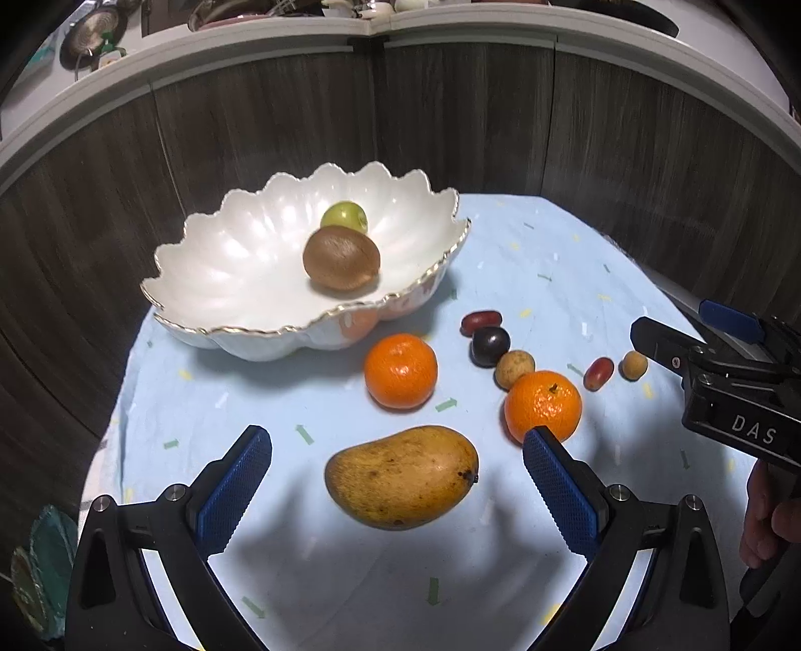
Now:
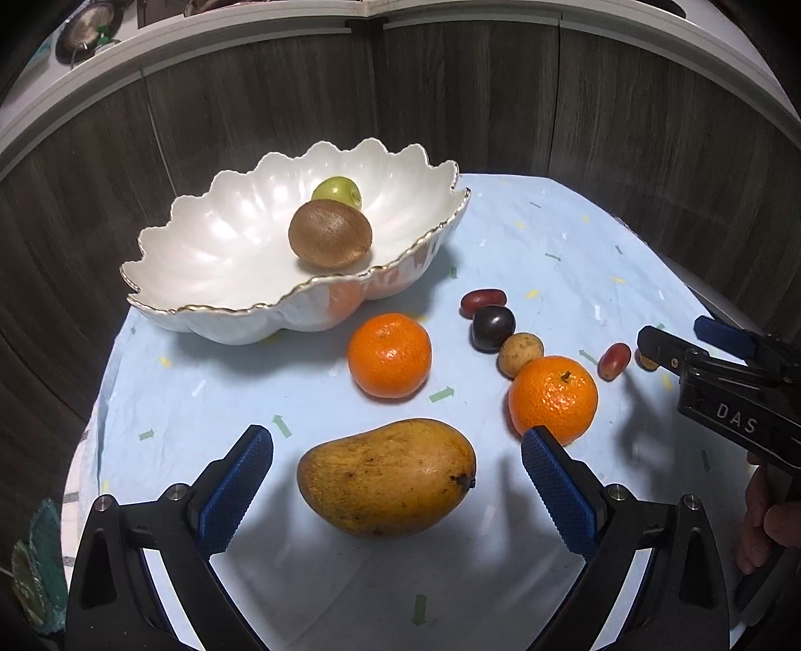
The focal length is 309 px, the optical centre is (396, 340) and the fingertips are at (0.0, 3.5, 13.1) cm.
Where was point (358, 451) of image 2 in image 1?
[380, 454]
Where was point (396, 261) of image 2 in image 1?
[408, 290]
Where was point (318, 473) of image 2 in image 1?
[345, 473]
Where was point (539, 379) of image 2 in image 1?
[530, 390]
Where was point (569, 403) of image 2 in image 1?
[557, 411]
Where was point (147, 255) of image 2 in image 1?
[164, 272]
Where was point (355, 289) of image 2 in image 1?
[373, 314]
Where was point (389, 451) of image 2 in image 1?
[406, 453]
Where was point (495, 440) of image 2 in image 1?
[493, 444]
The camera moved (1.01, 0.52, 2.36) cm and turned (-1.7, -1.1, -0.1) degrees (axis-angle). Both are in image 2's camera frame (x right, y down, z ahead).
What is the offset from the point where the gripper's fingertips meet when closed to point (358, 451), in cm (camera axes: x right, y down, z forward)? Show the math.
Match in image 1: (380, 454)
Lens distortion: small
With the camera's turn undone = (380, 454) rotated by (1.7, 1.1, 0.1) degrees = (386, 444)
Parallax in x = 386 − 358 = 28 px
Pixels from centre = 386 − 396 = -10 px
Depth = (focal length × move right − pixels from centre × move ahead) / parallax = (309 × 1.01 − (-10) × 2.36) / 28 = (312.09 − (-23.6)) / 28 = 335.69 / 28 = 12.0 cm
Right of the camera ≈ -1.6 cm
Down from the camera ≈ 4.6 cm
From the fingertips = (right, down, depth) − fingertips = (-1.6, 4.6, 12.0) − (0.0, 3.5, 13.1) = (-1.6, 1.1, -1.1) cm
Would closing now pinch that exact spot? yes
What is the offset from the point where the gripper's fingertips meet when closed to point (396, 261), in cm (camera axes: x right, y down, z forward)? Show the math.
Match in image 1: (408, 290)
Lens distortion: small
With the camera's turn undone = (408, 290) rotated by (1.7, 1.1, 0.1) degrees = (414, 281)
Parallax in y = 281 − 261 = 20 px
Pixels from centre = 281 − 340 = -59 px
Depth = (focal length × move down − pixels from centre × move ahead) / parallax = (309 × 0.52 − (-59) × 2.36) / 20 = (160.68 − (-139.24)) / 20 = 299.92 / 20 = 15.0 cm
Right of the camera = (x − centre x) × depth / focal length = (396 − 396) × 15.0 / 309 = 0.0 cm
Down from the camera = (y − centre y) × depth / focal length = (261 − 340) × 15.0 / 309 = -3.8 cm
From the fingertips = (right, down, depth) − fingertips = (0.0, -3.8, 15.0) − (0.0, 3.5, 13.1) = (0.0, -7.3, 1.9) cm
Would closing now pinch that exact spot? no
